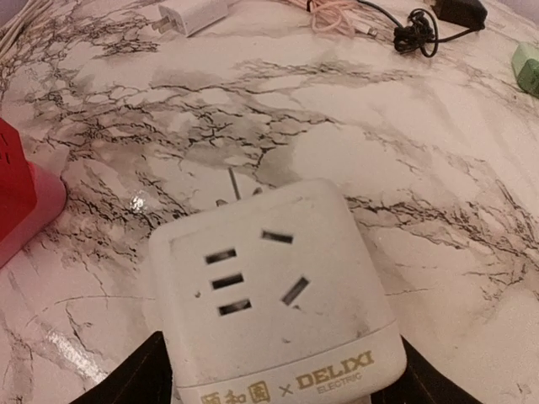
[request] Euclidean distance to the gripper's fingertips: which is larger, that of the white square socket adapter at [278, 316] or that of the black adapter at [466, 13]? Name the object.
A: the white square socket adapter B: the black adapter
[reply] B
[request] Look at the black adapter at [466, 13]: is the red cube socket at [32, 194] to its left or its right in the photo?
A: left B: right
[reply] A
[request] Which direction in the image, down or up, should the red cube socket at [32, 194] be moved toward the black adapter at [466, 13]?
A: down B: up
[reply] B
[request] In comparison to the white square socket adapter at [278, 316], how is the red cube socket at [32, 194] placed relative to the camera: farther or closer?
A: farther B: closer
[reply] A
